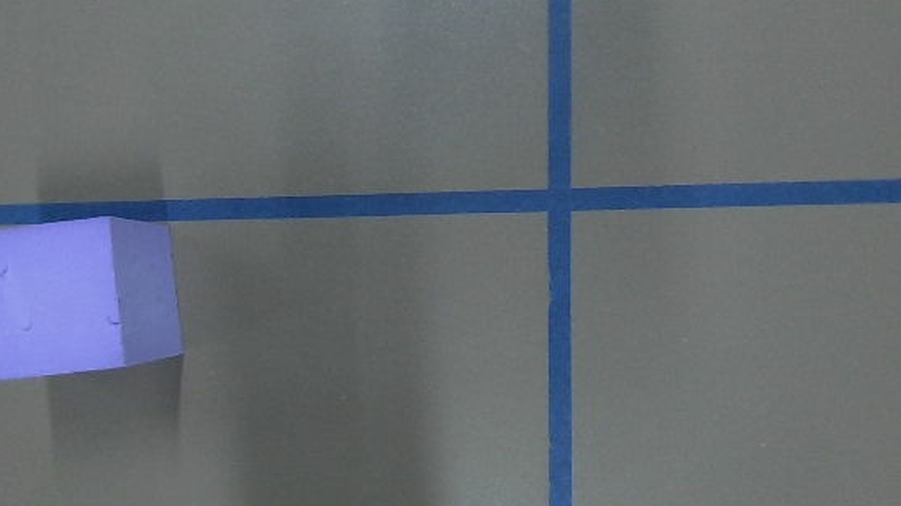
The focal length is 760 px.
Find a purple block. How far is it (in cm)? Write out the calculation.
Position in the image: (72, 297)
Opposite edges: (66, 221), (83, 371)
Apparent size = sqrt((83 - 66)**2 + (371 - 221)**2) = 151 px
Physical size ~ 6.0 cm
Depth = focal length * physical size / apparent size = 760 * 6.0 / 151 = 30.2 cm
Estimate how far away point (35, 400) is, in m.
0.37
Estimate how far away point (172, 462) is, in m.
0.36
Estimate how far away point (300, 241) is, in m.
0.35
